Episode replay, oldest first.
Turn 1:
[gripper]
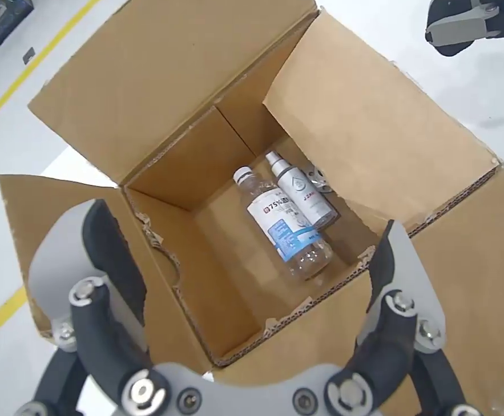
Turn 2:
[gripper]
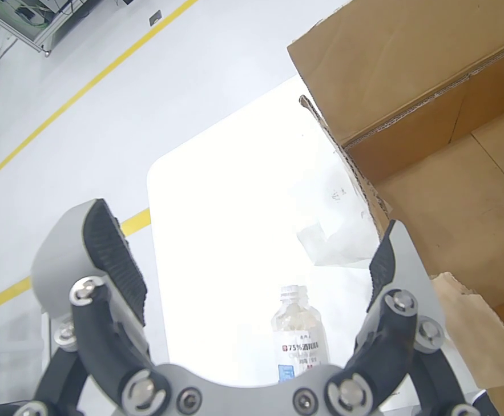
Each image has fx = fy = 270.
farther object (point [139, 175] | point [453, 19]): point [139, 175]
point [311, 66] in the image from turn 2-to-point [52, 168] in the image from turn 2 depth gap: 1.858m
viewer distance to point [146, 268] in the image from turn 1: 0.275m
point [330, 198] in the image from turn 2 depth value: 0.466m
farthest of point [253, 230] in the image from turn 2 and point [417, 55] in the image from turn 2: point [253, 230] in the image from turn 2
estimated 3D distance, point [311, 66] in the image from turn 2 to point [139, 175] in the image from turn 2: 1.569m
